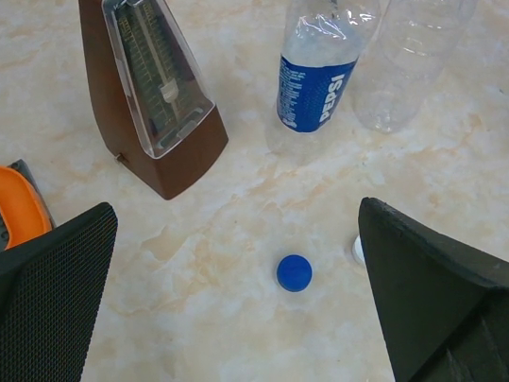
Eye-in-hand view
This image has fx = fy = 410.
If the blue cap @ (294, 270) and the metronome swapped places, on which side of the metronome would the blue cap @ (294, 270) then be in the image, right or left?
left
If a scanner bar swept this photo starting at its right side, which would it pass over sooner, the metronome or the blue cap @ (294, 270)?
the blue cap
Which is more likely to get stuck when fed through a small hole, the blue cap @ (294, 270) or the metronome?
the metronome
